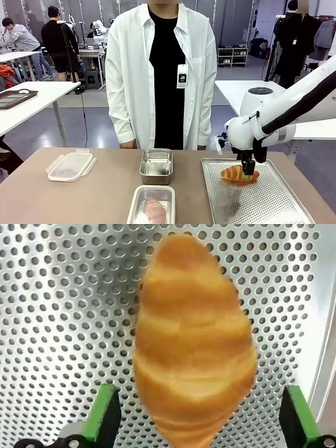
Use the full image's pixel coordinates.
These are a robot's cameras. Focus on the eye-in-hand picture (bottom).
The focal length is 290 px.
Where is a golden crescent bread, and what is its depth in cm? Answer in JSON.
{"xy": [193, 344], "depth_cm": 13.1}
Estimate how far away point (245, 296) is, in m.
0.175
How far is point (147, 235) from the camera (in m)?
0.149
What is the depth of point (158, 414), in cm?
14.5
